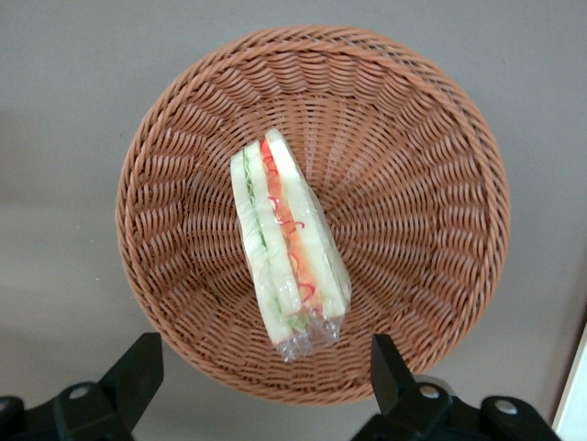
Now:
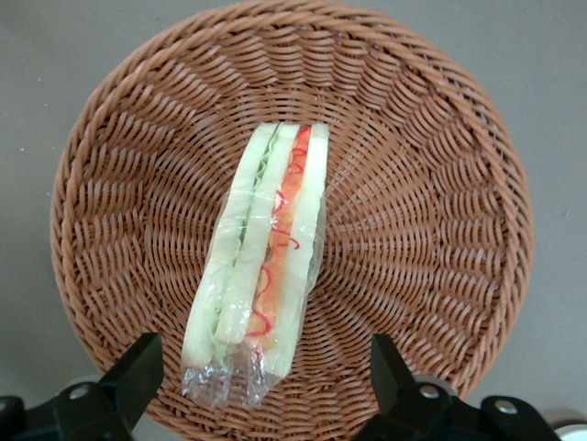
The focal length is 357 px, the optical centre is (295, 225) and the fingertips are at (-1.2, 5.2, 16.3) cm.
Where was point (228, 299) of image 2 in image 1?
[276, 286]
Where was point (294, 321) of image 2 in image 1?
[327, 274]
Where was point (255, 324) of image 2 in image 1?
[303, 292]
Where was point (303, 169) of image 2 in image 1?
[276, 170]
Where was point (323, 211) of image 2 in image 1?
[309, 190]
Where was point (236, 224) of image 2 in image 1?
[255, 237]
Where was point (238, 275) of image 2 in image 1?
[273, 268]
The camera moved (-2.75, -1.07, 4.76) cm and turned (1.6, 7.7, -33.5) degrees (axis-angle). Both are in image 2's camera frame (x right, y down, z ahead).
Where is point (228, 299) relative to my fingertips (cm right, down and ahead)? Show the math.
Same point in image 1: (276, 286)
Lens distortion: small
Without the rotation = (276, 286) rotated by (-1.6, -7.7, 33.5) degrees = (195, 262)
Shift in y = 262 - 299 = -37 px
Pixels from centre = 262 - 225 = 37 px
Depth = (focal length * move down - pixels from centre * move ahead) / shift = (357 * (-1.07) - 37 * 4.76) / (-37) = (-381.99 - 176.12) / (-37) = -558.11 / (-37) = 15.1 cm
Right of the camera = (x - centre x) * depth / focal length = (228 - 295) * 15.1 / 357 = -2.8 cm
Down from the camera = (y - centre y) * depth / focal length = (299 - 225) * 15.1 / 357 = 3.1 cm
From the fingertips = (right, down, depth) - fingertips = (-2.8, 3.1, 15.1) - (-1.2, 5.2, 16.3) = (-1.6, -2.1, -1.2) cm
Between the fingers? no
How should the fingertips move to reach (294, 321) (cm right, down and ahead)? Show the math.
Same point in image 1: (327, 274)
Lens distortion: small
Without the rotation = (327, 274) rotated by (-1.6, -7.7, 33.5) degrees = (246, 280)
Shift in x = 246 - 294 = -48 px
Pixels from centre = 246 - 295 = -49 px
Depth = (focal length * move right - pixels from centre * move ahead) / shift = (357 * (-2.75) - (-49) * 4.76) / (-48) = (-981.75 - (-233.24)) / (-48) = -748.51 / (-48) = 15.6 cm
Right of the camera = (x - centre x) * depth / focal length = (294 - 295) * 15.6 / 357 = 0.0 cm
Down from the camera = (y - centre y) * depth / focal length = (321 - 225) * 15.6 / 357 = 4.2 cm
From the fingertips = (right, down, depth) - fingertips = (0.0, 4.2, 15.6) - (-1.2, 5.2, 16.3) = (1.2, -1.0, -0.7) cm
Between the fingers? maybe
